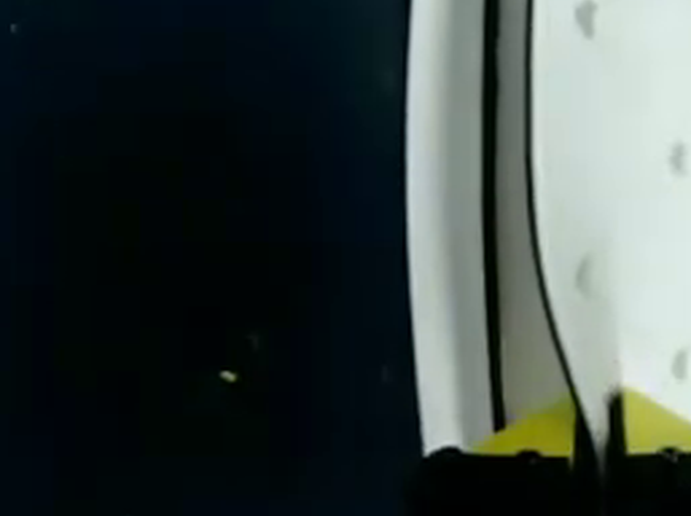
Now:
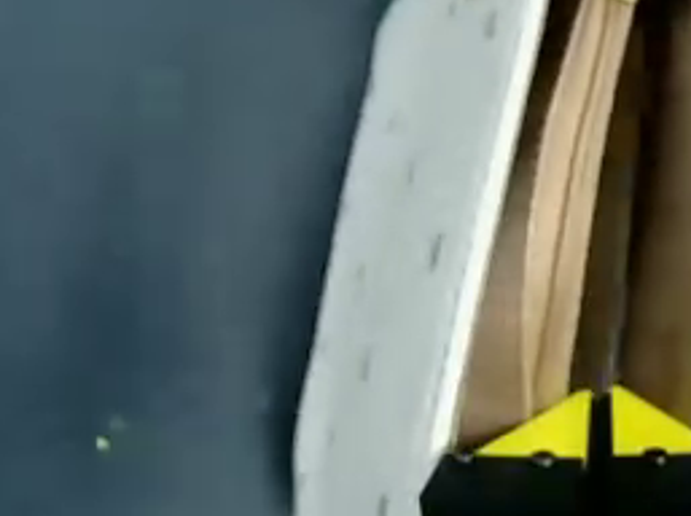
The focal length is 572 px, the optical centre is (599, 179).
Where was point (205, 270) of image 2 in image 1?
[392, 101]
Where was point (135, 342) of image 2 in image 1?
[285, 210]
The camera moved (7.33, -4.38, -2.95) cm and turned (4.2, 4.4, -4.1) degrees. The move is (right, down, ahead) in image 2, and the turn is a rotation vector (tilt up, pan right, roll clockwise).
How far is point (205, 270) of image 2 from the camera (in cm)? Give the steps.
Same point in image 1: (392, 101)
Lens distortion: too large to triangulate
Depth by eye ≈ 15.7 cm
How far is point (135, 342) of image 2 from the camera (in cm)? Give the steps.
Same point in image 1: (285, 210)
Lens distortion: too large to triangulate
Depth by eye ≈ 13.5 cm
